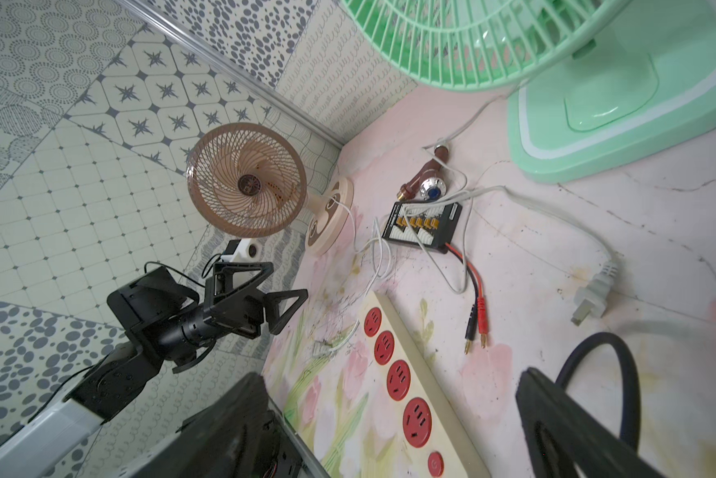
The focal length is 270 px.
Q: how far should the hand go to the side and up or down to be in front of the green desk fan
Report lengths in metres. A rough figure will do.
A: 0.21 right / 0.10 up
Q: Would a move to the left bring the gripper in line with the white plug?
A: Nope
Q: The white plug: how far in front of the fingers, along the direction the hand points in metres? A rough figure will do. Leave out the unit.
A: 0.09
